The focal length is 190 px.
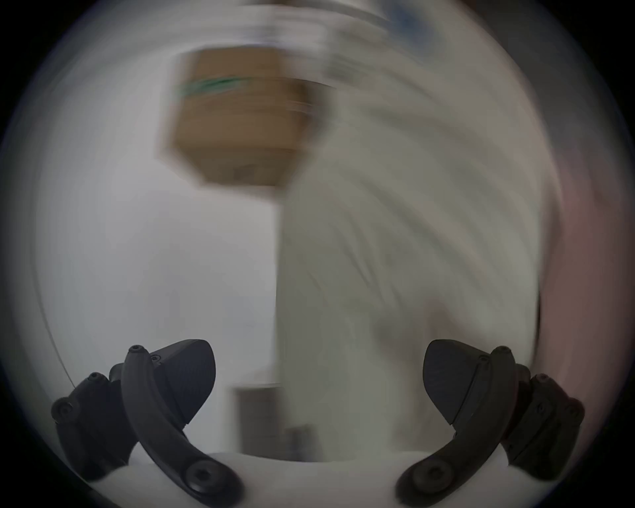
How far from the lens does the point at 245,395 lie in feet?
3.521

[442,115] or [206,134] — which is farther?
[206,134]

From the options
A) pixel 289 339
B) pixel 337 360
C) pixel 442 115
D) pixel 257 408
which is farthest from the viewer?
pixel 257 408

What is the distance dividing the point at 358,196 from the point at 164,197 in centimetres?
115.4

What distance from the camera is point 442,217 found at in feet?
0.613

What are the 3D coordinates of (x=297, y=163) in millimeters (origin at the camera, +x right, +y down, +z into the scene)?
(-73, -324, 617)

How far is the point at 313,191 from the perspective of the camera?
50.2cm

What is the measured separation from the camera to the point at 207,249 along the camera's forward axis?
1025 millimetres

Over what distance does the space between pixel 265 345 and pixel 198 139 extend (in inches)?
53.06

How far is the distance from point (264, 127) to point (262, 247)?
0.774 m

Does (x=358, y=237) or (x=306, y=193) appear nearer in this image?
(x=358, y=237)

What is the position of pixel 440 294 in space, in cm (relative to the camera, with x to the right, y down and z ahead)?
(15.1, 5.0, 19.5)

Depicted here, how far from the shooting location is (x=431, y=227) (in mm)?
203

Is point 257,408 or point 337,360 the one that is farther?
point 257,408

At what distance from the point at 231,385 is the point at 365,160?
1.679 metres

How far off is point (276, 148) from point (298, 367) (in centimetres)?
80.8

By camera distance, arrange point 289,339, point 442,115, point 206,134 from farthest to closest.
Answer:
point 289,339 → point 206,134 → point 442,115

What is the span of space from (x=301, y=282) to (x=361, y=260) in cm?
34.4

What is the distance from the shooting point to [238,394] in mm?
1065

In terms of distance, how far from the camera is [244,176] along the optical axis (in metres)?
0.898

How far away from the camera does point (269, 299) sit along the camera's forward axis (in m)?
1.240

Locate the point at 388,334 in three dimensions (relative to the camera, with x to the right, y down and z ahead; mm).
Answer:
(115, 130, 273)

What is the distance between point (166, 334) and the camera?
95.2cm
